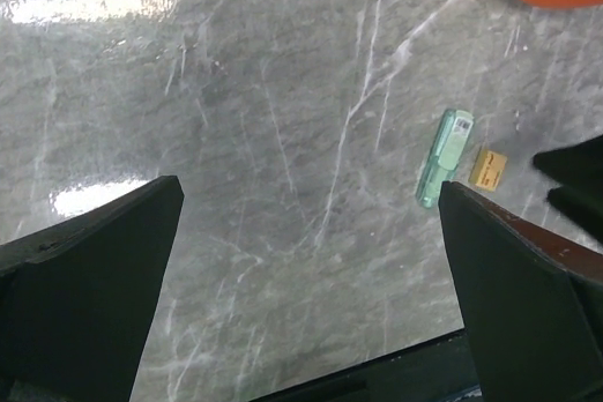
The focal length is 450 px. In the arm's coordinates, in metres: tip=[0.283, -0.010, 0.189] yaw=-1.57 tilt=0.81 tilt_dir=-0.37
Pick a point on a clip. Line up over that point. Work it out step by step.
Clip: at (451, 157)
Spot straight below the gripper: (230, 127)
Error right in the picture ≈ 0.177 m
Error up in the picture ≈ -0.029 m
Picture right, in the arm's axes = (cos(yaw), sin(yaw)) = (cos(-1.57), sin(-1.57)) = (0.001, -1.000)
Picture up, in the arm's axes = (-sin(yaw), cos(yaw)) = (1.000, 0.001)
Move = error right · picture right + error up · picture up = 0.177 · (0.001, -1.000) + (-0.029) · (1.000, 0.001) = (-0.029, -0.177) m
Goal = tip + move = (0.283, -0.010) + (-0.029, -0.177) = (0.254, -0.187) m
Length of the move = √((-0.029)² + (-0.177)²) = 0.179 m
Lined up already (within 0.02 m)? 0.179 ≥ 0.02, so no
